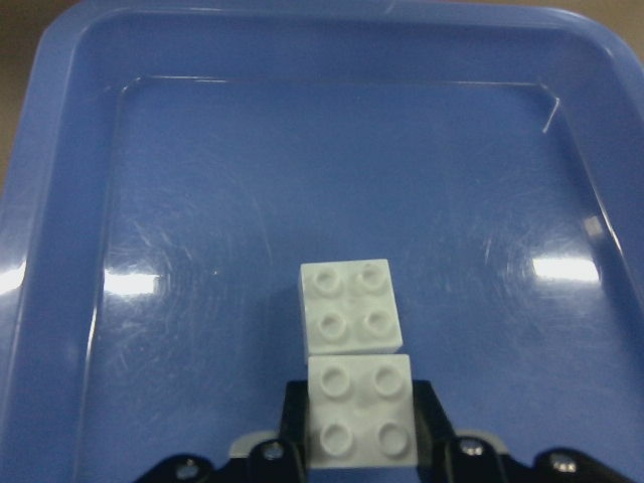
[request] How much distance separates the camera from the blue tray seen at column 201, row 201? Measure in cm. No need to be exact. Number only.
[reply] 19
